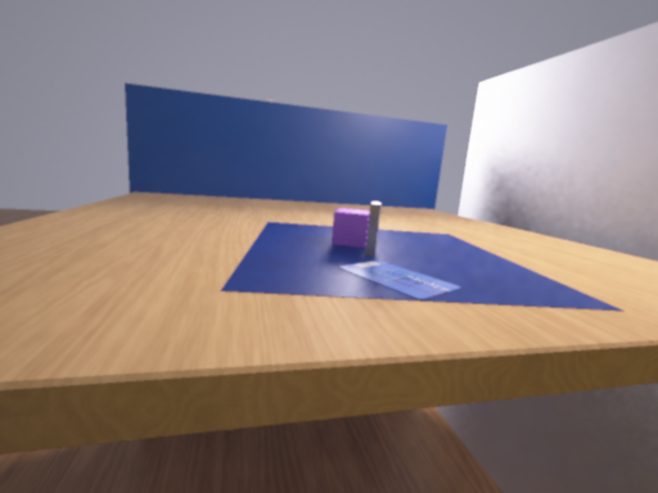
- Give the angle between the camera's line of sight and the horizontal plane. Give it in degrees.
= 12
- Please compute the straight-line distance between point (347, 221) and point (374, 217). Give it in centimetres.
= 4.8
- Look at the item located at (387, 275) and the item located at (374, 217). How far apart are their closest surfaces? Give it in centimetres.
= 1.4
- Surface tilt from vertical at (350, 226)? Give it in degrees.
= 0
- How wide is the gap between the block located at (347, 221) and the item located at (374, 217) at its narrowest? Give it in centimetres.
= 1.3
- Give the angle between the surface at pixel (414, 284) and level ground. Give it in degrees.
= 0
